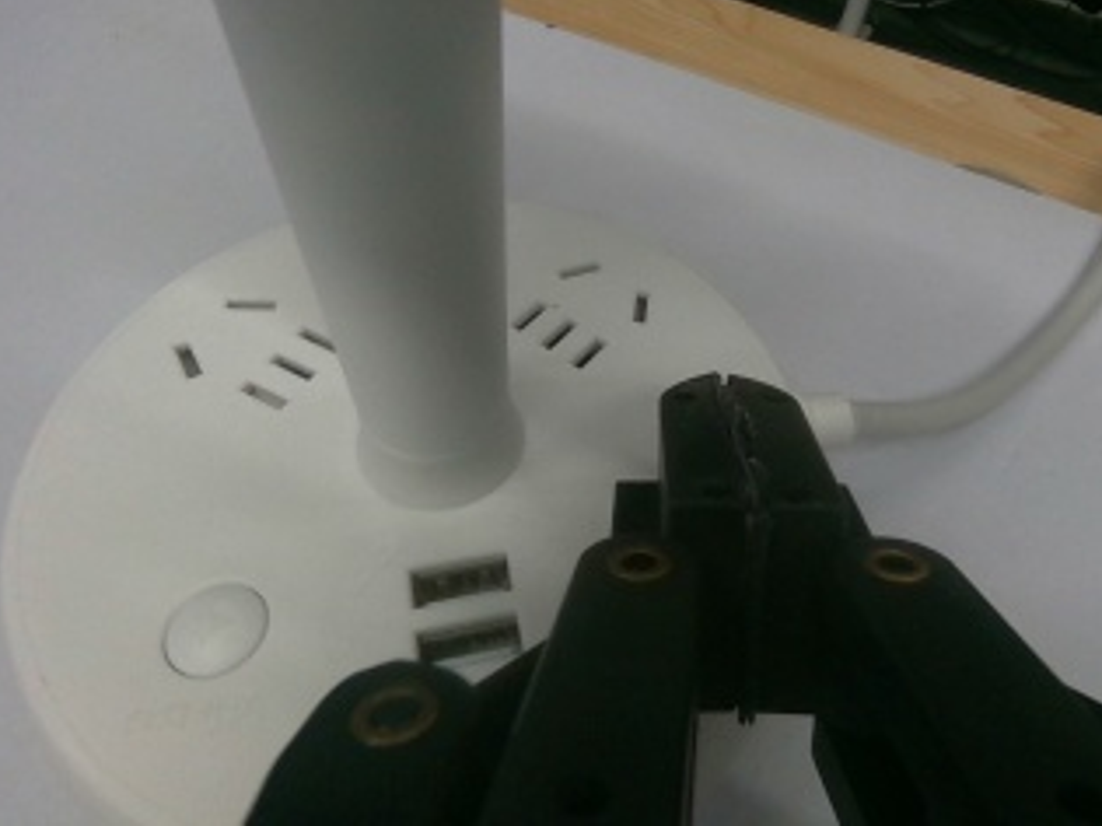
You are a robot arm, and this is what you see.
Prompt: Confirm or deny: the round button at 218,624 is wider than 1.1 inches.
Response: nope

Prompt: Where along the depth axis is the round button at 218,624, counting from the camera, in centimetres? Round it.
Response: about 10 centimetres

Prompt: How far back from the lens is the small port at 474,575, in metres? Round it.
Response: about 0.10 metres

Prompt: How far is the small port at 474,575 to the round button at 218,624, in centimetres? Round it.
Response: about 3 centimetres

